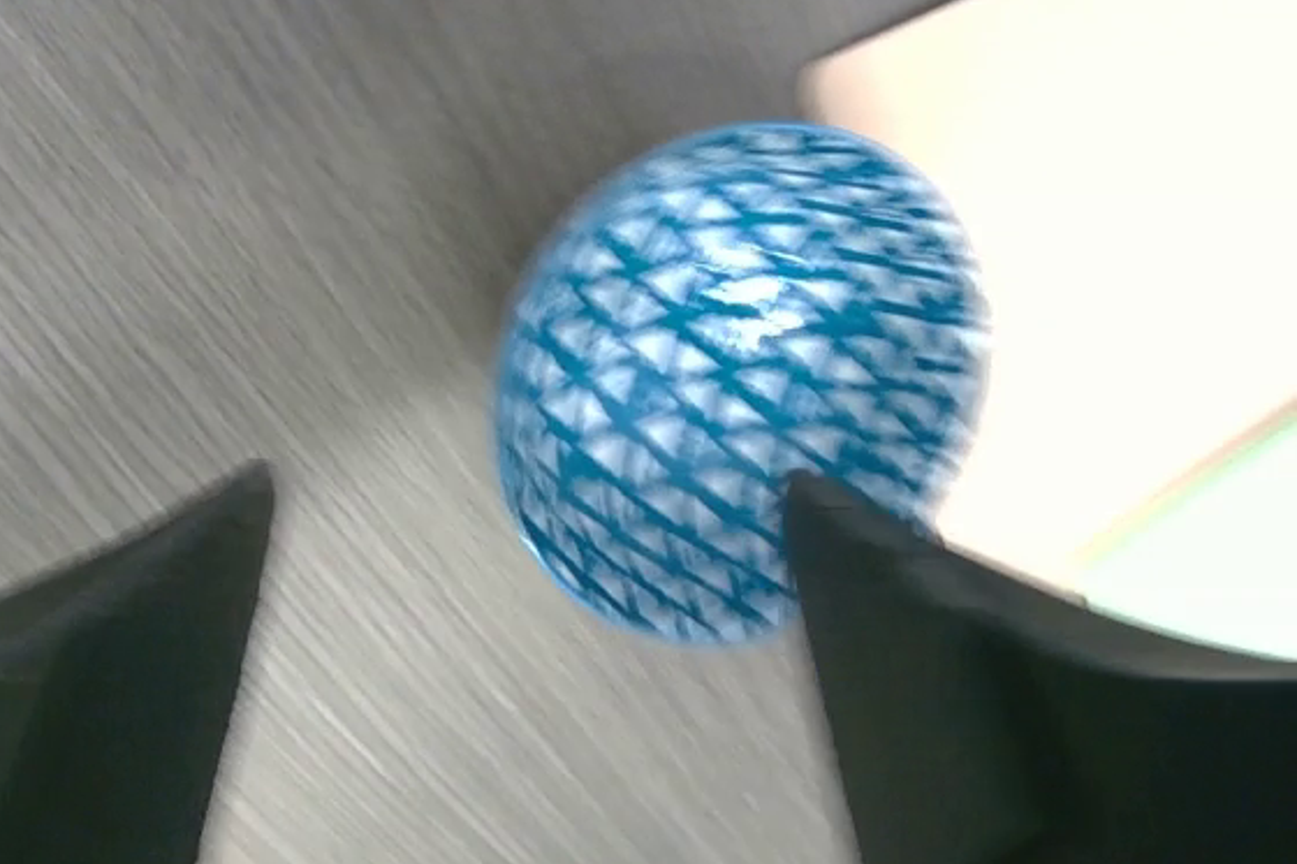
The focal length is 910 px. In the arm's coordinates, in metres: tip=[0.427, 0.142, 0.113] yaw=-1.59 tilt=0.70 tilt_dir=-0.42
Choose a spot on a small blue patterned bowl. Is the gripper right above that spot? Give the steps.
Small blue patterned bowl: pixel (753, 309)
Going straight down, the gripper lands at: (431, 364)
Offset right in the image ≈ 0.055 m
Offset up in the image ≈ 0.021 m
Image right, in the arm's axes = (cos(yaw), sin(yaw)) = (cos(-1.59), sin(-1.59)) = (-0.019, -1.000)
Image up, in the arm's axes = (-sin(yaw), cos(yaw)) = (1.000, -0.019)
Move = offset right × image right + offset up × image up = 0.055 × (-0.019, -1.000) + 0.021 × (1.000, -0.019) = (0.020, -0.055) m
Goal = tip + move = (0.427, 0.142) + (0.020, -0.055) = (0.447, 0.087) m
Length of the move = √(0.020² + (-0.055)²) = 0.059 m
Lined up (within 0.02 m)? 0.059 ≥ 0.02, so no
